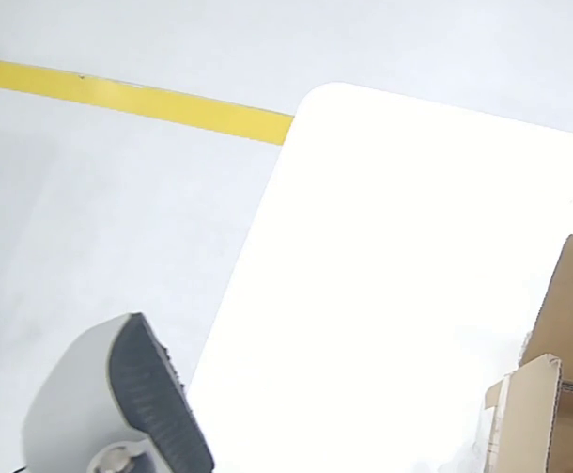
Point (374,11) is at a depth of 151.9 cm.
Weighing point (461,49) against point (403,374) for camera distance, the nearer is point (403,374).
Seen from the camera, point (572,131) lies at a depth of 118.5 cm.
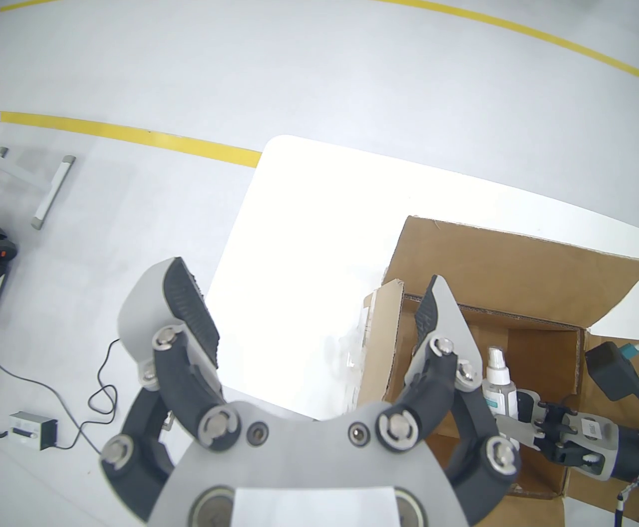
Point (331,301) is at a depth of 50.1 cm.
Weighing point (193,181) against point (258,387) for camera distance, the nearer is point (258,387).
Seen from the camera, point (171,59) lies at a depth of 150.3 cm.
